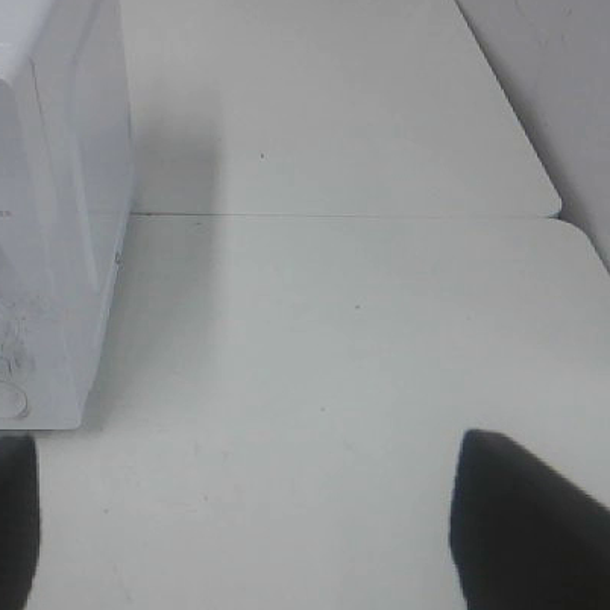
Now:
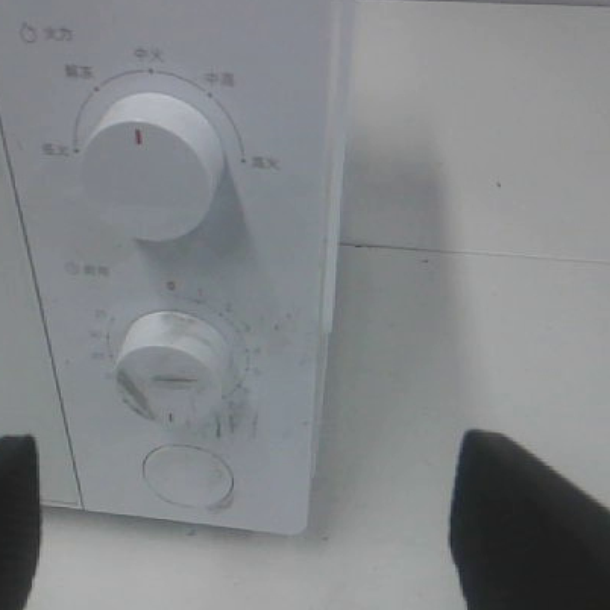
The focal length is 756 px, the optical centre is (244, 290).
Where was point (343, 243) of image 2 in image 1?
[135, 215]
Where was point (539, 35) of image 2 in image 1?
[321, 5]
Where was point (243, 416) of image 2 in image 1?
[24, 358]
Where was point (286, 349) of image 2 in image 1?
[41, 316]
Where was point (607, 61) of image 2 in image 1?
[370, 31]
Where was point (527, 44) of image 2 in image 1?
[309, 15]
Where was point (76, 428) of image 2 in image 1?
out of view
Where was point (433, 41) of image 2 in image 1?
[231, 14]
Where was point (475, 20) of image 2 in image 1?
out of view
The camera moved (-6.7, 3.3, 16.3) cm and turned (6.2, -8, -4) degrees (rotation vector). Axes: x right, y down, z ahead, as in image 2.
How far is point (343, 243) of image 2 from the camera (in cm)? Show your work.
Same point in image 1: (135, 215)
Lens distortion: small
Corrected for the turn = (135, 215) rotated by (-6.2, 8, 4) degrees = (244, 294)
Disparity in x = 244 - 343 = -99 px
Pixels from centre = 244 - 244 = 0 px
Depth = (focal length · move right - pixels from centre · move ahead) / disparity = (756 · (-6.7) - 0 · 16.3) / (-99) = (-5065.2 - 0) / (-99) = -5065.2 / (-99) = 51.2 cm
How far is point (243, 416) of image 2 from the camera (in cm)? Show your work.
Same point in image 1: (24, 358)
Lens distortion: small
Corrected for the turn = (24, 358) rotated by (-6.2, 8, 4) degrees = (125, 427)
Disparity in x = 125 - 243 = -118 px
Pixels from centre = 125 - 244 = -119 px
Depth = (focal length · move right - pixels from centre · move ahead) / disparity = (756 · (-6.7) - (-119) · 16.3) / (-118) = (-5065.2 - (-1939.7)) / (-118) = -3125.5 / (-118) = 26.5 cm
